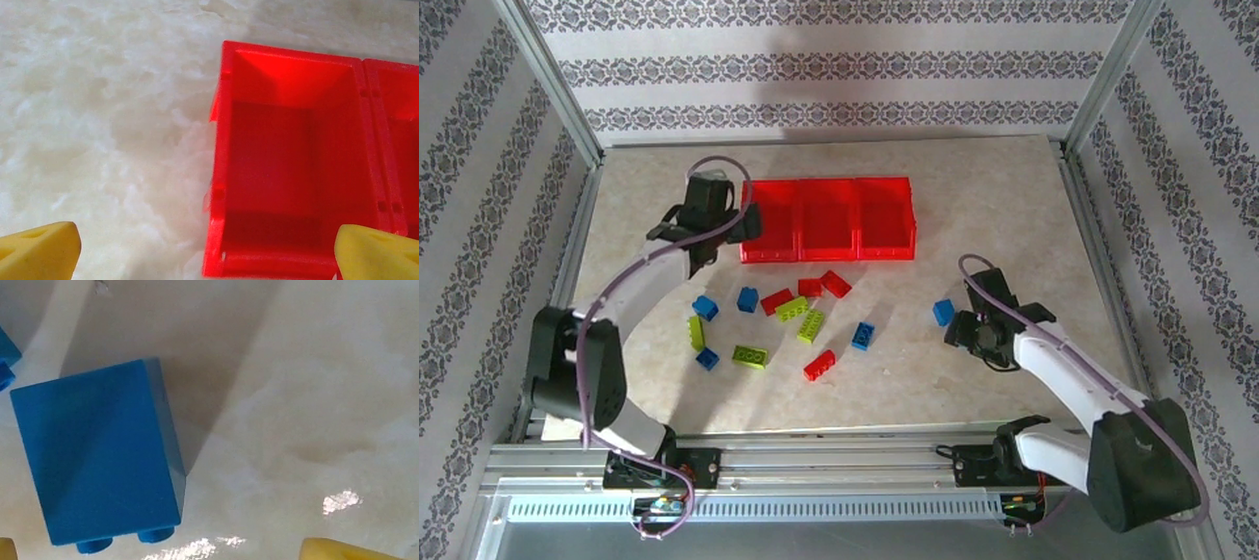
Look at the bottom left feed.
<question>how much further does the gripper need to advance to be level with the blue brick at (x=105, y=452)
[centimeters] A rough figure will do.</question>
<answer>About 1 centimeter.</answer>
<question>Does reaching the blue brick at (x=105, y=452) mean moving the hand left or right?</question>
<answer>Left!</answer>
